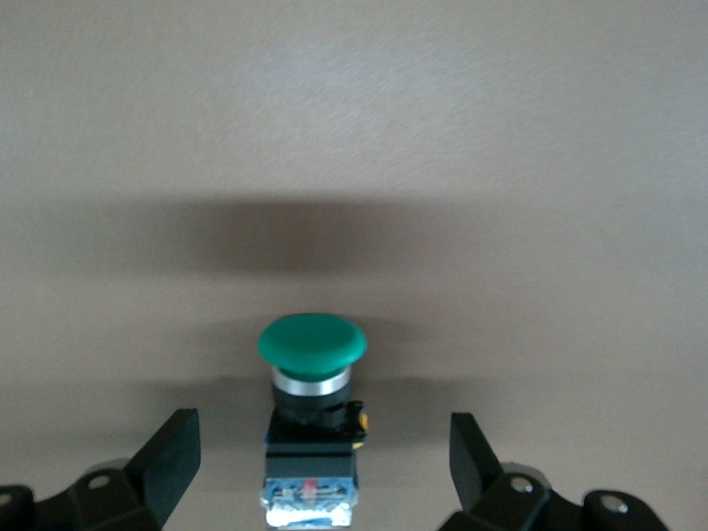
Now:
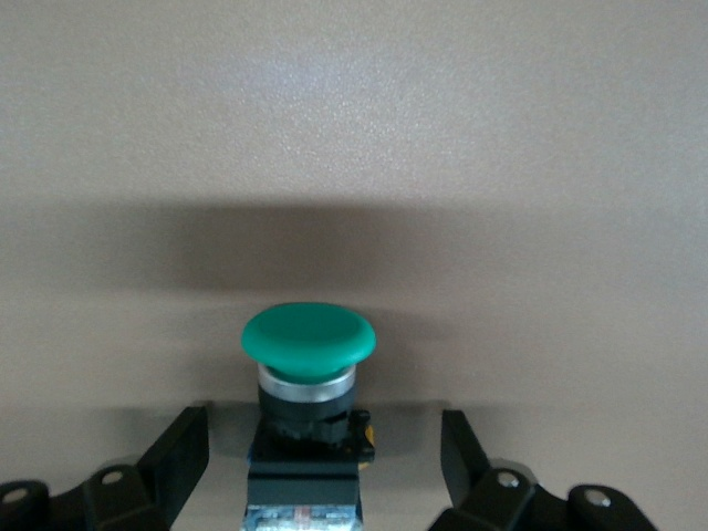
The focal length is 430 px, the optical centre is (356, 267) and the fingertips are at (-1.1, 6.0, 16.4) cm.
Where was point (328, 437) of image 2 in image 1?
[329, 423]
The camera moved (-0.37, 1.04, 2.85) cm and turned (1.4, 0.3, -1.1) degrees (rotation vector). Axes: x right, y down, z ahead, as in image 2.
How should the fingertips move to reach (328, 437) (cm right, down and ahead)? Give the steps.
Match in image 1: (329, 423)
Lens distortion: small
With the camera's turn undone = (329, 423) rotated by (-1.4, -0.3, 1.1) degrees = (323, 434)
Disparity in x = 323 - 328 = -5 px, too small to triangulate
Depth by eye ≈ 12.2 cm
Right of the camera = (x - centre x) * depth / focal length = (328 - 356) * 12.2 / 430 = -0.8 cm
Down from the camera = (y - centre y) * depth / focal length = (437 - 267) * 12.2 / 430 = 4.8 cm
From the fingertips = (right, down, depth) - fingertips = (-0.8, 4.8, 12.2) - (-1.1, 6.0, 16.4) = (0.3, -1.2, -4.2) cm
Between the fingers? maybe
